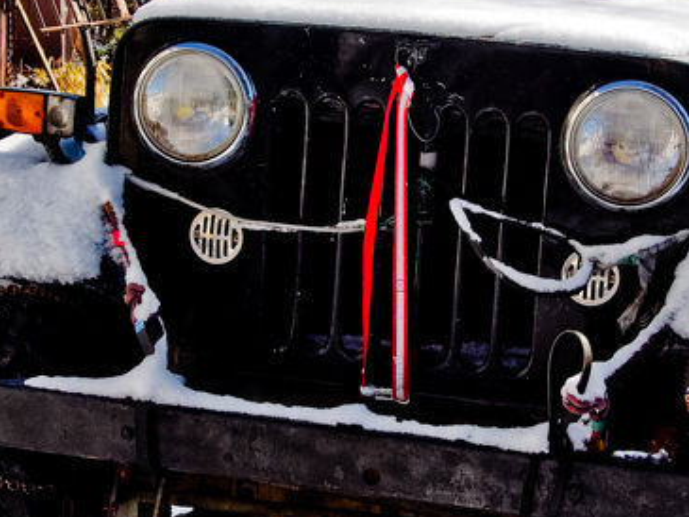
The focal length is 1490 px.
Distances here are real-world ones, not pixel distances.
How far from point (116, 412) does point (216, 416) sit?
203 millimetres

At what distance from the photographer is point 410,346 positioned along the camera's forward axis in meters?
2.93

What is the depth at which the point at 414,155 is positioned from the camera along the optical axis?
9.66 ft

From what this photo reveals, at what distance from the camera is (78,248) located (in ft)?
10.2

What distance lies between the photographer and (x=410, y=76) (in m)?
2.90

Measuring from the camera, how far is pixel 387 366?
301 centimetres

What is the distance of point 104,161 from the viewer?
3.22 metres

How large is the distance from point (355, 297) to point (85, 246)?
566mm

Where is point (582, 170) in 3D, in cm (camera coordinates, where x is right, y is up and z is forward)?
(46, 17, 287)

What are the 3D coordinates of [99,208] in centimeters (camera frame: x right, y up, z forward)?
(-51, 11, 315)

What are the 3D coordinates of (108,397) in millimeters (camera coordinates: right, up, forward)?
(-459, -269, 2938)

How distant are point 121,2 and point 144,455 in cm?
960

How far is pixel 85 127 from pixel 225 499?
0.89 meters

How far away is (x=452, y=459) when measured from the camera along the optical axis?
276 centimetres

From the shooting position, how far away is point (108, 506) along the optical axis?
326cm

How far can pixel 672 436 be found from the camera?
2.99 metres

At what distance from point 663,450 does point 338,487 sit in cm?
66

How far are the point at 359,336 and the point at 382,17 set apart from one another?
2.16 ft
